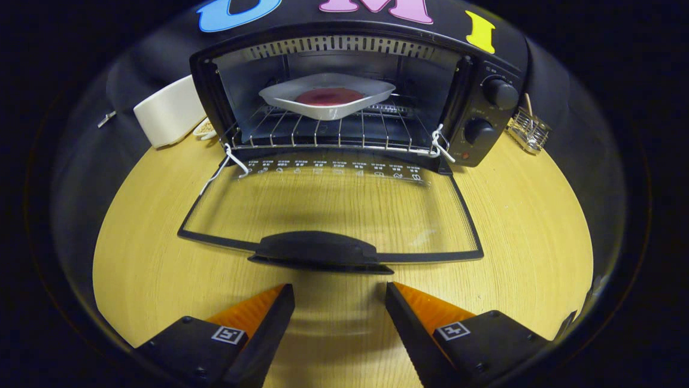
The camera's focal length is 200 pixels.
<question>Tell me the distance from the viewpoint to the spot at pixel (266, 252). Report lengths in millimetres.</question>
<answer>The depth is 128 mm.</answer>
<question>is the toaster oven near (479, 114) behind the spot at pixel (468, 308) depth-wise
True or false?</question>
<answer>true</answer>
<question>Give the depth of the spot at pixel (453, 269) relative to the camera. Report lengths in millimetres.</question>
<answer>The camera is 151 mm from the spot at pixel (453, 269).</answer>
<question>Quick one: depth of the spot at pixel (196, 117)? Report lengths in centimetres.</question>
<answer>32.1 cm or so.</answer>
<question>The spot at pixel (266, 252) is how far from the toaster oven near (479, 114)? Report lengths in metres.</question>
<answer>About 0.245 m.</answer>
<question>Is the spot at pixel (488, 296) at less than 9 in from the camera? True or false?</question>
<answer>true</answer>
